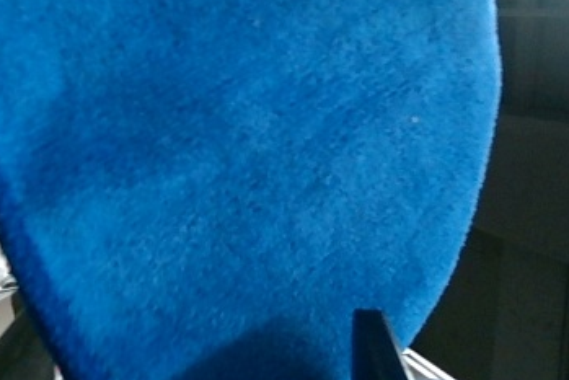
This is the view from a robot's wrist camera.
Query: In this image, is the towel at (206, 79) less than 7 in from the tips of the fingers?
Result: Yes
